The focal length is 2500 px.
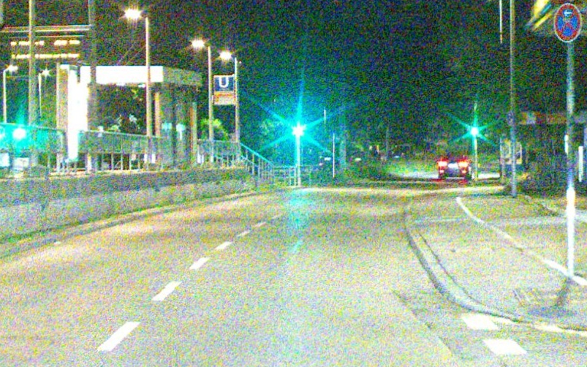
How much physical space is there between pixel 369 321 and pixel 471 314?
140 cm

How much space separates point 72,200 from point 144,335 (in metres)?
25.0

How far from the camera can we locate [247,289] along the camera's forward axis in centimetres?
2587

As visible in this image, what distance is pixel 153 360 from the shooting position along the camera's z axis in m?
17.4

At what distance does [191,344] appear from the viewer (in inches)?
745

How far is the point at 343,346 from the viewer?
1899 cm

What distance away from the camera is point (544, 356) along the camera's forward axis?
1818 cm

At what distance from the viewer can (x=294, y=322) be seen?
21.0 m

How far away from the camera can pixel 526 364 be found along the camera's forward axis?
17.5 meters

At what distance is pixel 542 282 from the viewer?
25.7 metres

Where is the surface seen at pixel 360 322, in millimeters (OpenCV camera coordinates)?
(575, 1176, 21294)

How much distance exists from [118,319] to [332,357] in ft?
12.7

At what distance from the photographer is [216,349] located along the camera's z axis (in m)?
18.4

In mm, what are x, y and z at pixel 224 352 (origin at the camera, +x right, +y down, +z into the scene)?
(-507, 1223, 18199)

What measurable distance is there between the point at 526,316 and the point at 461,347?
11.2 feet

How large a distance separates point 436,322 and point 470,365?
14.2 feet

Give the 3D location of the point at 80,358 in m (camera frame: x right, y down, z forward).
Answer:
(-1.48, 1.20, 17.32)
